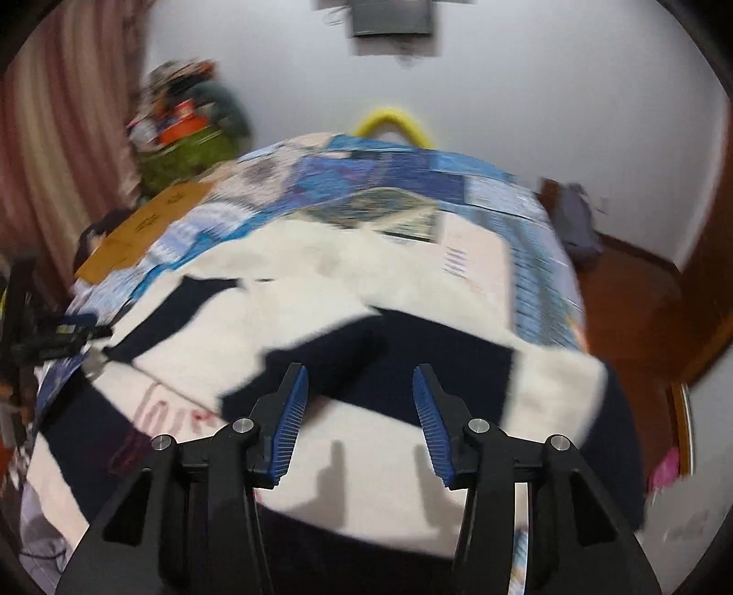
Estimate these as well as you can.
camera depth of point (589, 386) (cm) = 17.1
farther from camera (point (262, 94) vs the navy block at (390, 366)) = point (262, 94)
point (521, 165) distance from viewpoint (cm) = 117.0
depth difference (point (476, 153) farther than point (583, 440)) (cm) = 106.2
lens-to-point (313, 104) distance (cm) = 125.3
